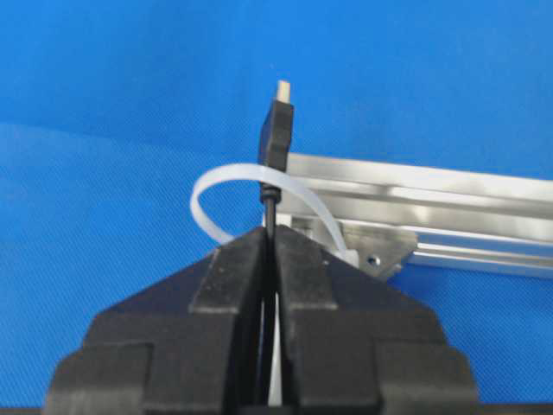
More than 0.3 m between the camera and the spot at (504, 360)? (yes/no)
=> No
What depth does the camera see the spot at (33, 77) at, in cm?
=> That's 25.6 cm.
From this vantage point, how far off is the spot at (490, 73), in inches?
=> That's 10.4 in.
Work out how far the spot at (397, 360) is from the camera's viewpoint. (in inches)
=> It's 3.1 in away.
